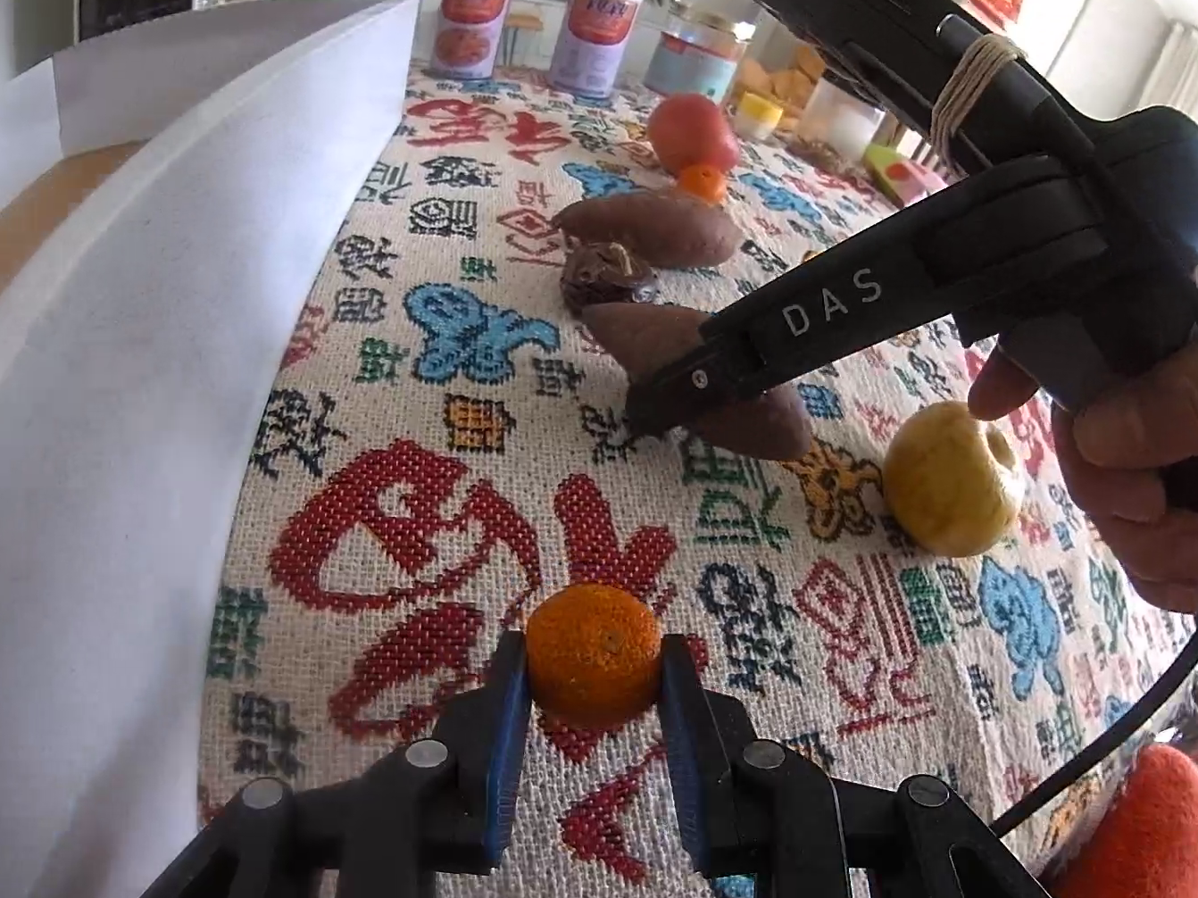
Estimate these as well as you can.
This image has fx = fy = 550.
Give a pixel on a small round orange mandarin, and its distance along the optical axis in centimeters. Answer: [593, 665], 10.2 cm
